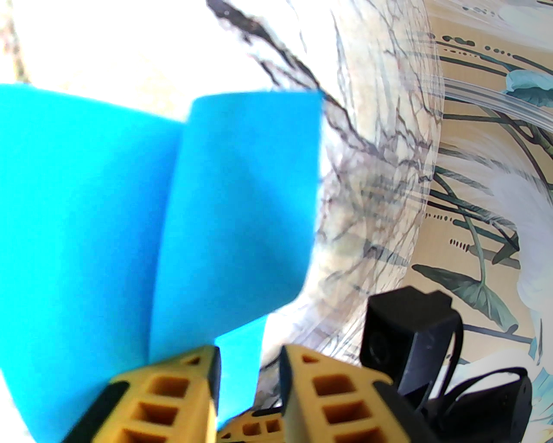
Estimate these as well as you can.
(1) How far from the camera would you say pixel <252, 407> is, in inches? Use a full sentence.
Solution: The distance between the lens and pixel <252, 407> is 5.6 inches.
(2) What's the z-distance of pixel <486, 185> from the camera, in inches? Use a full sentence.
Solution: In this image, the depth of pixel <486, 185> is roughly 18.6 inches.
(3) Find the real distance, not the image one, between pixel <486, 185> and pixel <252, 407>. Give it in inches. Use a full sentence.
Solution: Pixel <252, 407> lies at a distance from pixel <486, 185> of about 25.6 inches.
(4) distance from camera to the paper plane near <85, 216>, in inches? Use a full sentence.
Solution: The camera's distance to the paper plane near <85, 216> comes out to 1.8 inches.
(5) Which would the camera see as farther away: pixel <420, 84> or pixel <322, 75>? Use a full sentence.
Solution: Comparing pixel <322, 75> and pixel <420, 84>, the more distant object is pixel <420, 84>.
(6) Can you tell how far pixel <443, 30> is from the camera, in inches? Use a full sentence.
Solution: Pixel <443, 30> lies at roughly 12.1 inches from the camera.
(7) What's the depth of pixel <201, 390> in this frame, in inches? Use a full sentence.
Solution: Seen from the camera, pixel <201, 390> lies at a depth of 2.4 inches.
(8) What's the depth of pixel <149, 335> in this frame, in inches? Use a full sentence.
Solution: Measured from the camera, pixel <149, 335> is 2.6 inches away.
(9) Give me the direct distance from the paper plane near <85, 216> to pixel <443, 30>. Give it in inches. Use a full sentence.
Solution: Taking depth into account, the paper plane near <85, 216> and pixel <443, 30> are 20.7 inches apart.
